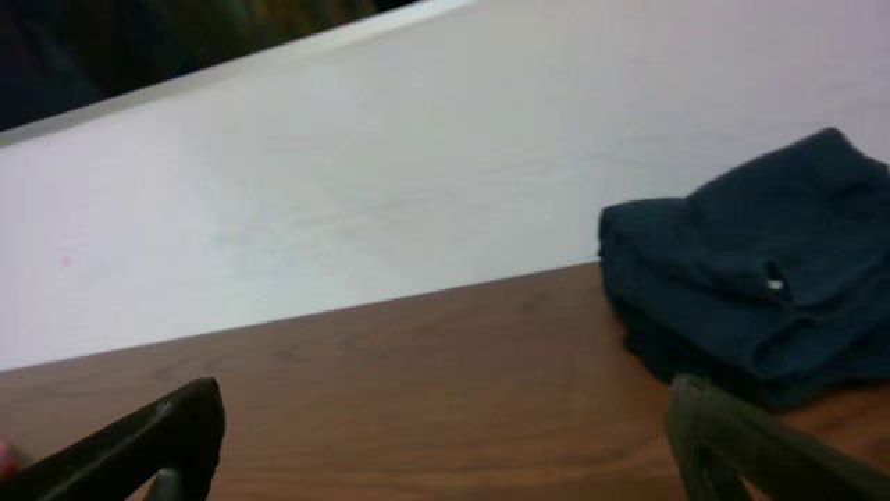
Would moving the gripper 11 centimetres in its pointing direction leave it still before the navy garment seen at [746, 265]? Answer yes or no.
Answer: Yes.
Which way should the end effector shift to line up with the navy garment, left or right?
Answer: Right.
